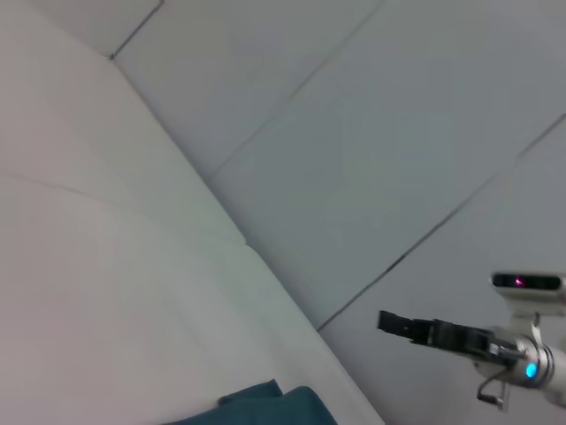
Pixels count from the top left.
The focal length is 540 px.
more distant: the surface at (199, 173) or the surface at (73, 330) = surface at (199, 173)
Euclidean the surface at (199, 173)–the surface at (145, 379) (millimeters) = 711
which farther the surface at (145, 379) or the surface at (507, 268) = surface at (507, 268)
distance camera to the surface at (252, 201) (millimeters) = 1071
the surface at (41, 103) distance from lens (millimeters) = 725
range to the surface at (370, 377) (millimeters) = 931
